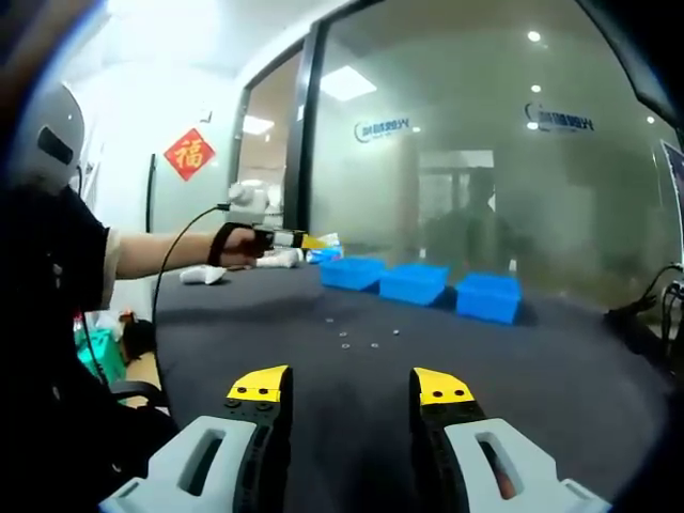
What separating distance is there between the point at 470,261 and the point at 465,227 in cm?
10.3

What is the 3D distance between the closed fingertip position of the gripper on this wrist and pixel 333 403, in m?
0.080

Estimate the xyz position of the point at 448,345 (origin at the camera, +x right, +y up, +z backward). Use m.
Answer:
(0.125, -0.108, -0.264)

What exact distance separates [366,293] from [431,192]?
394 mm

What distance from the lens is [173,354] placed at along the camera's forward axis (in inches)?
7.65

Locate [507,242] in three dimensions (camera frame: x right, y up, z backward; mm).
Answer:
(434, 60, -527)

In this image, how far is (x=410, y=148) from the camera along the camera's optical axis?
675 mm

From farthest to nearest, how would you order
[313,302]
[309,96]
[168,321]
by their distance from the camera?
1. [309,96]
2. [313,302]
3. [168,321]

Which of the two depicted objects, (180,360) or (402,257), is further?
(402,257)

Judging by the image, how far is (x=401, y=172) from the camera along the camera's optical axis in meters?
0.714

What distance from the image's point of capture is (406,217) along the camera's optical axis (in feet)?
2.379

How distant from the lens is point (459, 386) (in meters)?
0.080

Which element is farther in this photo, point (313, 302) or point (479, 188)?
point (479, 188)

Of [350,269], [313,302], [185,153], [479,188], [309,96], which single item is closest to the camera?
[313,302]

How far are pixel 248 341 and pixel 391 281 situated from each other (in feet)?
0.962

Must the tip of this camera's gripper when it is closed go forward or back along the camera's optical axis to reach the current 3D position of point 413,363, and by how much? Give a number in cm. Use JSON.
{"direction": "forward", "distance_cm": 10.1}

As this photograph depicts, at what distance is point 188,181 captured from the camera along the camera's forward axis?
4.276 ft

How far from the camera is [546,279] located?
456 millimetres

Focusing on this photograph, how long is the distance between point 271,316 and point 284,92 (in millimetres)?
1525

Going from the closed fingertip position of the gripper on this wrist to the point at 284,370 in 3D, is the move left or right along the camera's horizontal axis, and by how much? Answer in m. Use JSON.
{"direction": "left", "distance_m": 0.045}

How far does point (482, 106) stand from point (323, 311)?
736mm

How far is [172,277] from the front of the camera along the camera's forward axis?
541mm

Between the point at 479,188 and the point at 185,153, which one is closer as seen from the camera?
the point at 479,188

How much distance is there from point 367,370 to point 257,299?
0.295m

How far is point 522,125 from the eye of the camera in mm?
426

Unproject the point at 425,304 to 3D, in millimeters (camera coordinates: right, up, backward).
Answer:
(142, -79, -417)

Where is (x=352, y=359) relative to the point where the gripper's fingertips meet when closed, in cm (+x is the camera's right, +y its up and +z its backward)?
(-1.2, -5.3, -11.2)
